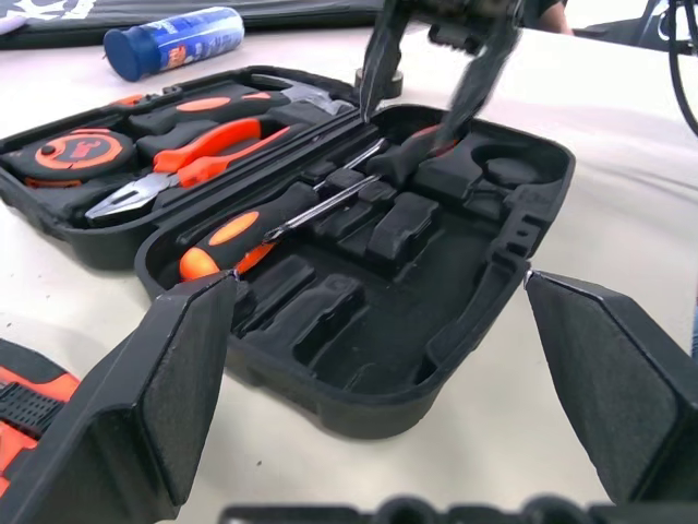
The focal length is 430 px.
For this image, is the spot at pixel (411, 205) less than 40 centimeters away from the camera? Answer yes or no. yes
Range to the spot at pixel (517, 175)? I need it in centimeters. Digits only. 26.8
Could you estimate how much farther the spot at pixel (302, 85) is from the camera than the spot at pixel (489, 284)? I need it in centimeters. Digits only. 18.7
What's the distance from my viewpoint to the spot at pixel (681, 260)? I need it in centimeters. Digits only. 22.9
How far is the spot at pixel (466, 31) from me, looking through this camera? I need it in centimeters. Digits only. 24.8
